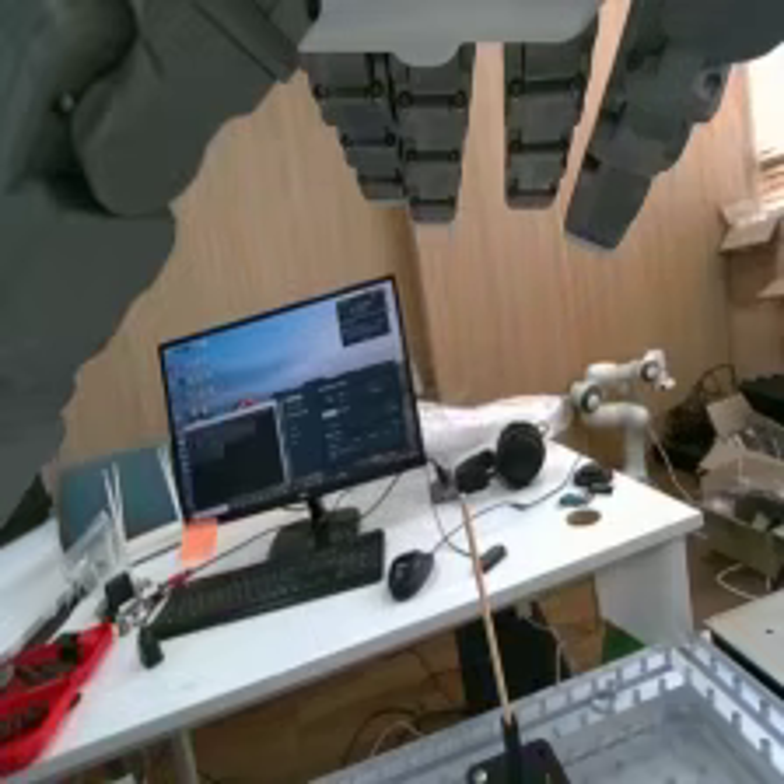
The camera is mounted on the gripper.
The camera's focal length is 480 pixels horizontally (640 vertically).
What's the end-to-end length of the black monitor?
About 53.6 cm.

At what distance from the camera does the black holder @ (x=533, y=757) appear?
About 37.0 cm.

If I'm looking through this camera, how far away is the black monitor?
About 104.9 cm.

